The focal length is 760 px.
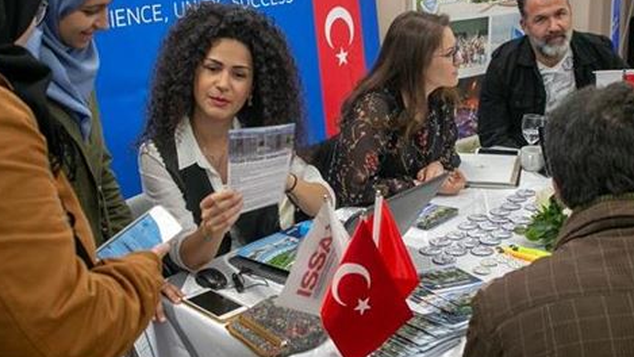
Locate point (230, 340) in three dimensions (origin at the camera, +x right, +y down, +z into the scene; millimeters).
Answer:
(-173, 326, 1545)

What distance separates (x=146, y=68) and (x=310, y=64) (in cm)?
87

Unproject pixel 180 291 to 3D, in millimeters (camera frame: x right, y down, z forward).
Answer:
(-313, 261, 1782)

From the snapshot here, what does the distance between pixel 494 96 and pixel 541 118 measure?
2.54 ft

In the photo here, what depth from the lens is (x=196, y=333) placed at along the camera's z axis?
64.4 inches

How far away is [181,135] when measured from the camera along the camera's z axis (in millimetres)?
2151

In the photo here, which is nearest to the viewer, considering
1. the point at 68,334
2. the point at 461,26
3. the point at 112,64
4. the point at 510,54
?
the point at 68,334

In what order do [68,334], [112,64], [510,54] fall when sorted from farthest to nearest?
[510,54]
[112,64]
[68,334]

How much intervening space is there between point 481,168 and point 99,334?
182 cm

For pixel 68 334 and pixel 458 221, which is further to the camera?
pixel 458 221

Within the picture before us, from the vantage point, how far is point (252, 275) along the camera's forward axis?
1.84 m

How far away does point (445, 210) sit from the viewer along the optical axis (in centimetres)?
224

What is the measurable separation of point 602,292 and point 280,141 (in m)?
0.70

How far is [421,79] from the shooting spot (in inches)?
104

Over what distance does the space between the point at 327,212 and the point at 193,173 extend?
0.76 meters

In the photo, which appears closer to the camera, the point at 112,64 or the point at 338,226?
the point at 338,226

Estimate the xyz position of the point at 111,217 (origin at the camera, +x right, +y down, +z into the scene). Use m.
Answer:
(-0.55, 0.10, 2.09)

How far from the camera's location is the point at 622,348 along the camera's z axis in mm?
1022

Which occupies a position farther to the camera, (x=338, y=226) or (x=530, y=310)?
(x=338, y=226)

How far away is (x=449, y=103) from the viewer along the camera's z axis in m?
2.77

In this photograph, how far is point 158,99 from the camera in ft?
7.14

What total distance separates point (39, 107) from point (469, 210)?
4.76 ft

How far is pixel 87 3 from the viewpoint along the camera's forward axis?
182 centimetres
